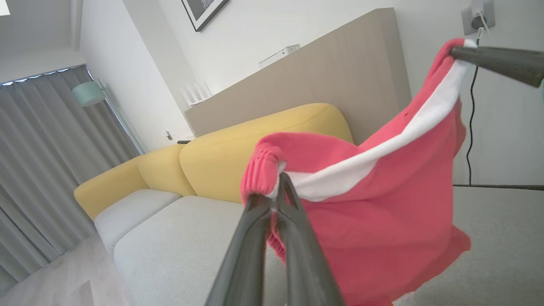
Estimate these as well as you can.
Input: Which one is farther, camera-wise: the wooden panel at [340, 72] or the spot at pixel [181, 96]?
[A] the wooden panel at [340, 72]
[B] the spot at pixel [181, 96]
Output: [B] the spot at pixel [181, 96]
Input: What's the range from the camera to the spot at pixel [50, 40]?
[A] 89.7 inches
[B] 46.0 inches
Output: [A] 89.7 inches
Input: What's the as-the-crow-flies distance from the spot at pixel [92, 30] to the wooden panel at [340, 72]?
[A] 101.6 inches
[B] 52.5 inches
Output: [A] 101.6 inches
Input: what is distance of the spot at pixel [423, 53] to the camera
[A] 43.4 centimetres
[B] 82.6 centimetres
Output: [B] 82.6 centimetres
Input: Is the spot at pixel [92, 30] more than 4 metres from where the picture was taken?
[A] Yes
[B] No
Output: [B] No
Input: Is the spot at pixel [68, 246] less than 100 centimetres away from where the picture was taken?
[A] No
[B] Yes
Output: [A] No
